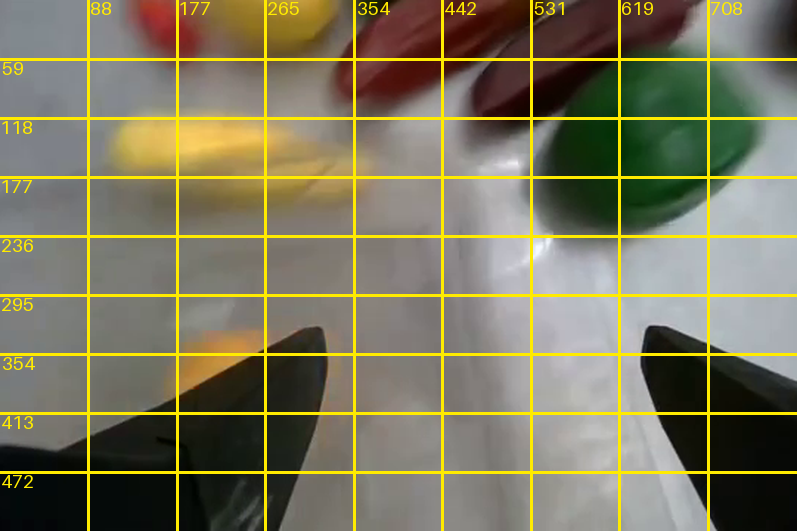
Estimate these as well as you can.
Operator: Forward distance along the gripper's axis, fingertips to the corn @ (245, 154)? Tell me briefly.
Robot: 5.6 inches ahead.
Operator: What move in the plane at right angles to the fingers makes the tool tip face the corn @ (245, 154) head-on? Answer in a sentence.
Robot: Move 4.2 inches to the left and 1.1 inches up to align with the corn @ (245, 154).
